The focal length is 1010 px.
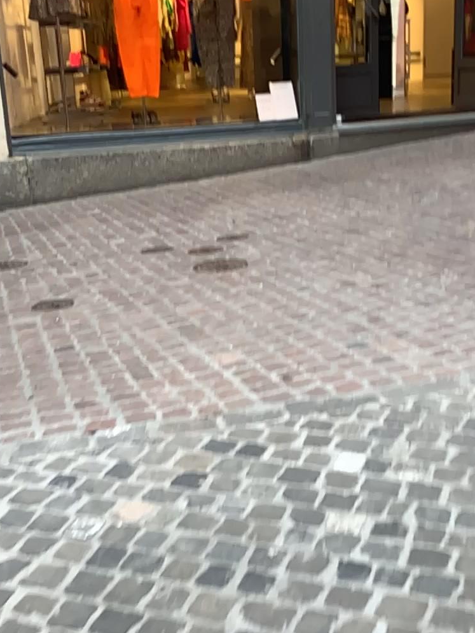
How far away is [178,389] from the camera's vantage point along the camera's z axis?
11.1ft

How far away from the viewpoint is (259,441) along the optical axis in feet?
9.61

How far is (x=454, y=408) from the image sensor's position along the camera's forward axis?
9.91 feet

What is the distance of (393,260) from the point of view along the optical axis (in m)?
4.76

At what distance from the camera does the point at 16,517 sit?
2.64 meters

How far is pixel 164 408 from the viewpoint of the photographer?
3.24 meters

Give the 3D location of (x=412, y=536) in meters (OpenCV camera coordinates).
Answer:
(0.42, 0.53, 2.37)

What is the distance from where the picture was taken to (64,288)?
16.2ft

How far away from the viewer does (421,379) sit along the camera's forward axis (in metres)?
3.27

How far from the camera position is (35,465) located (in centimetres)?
292
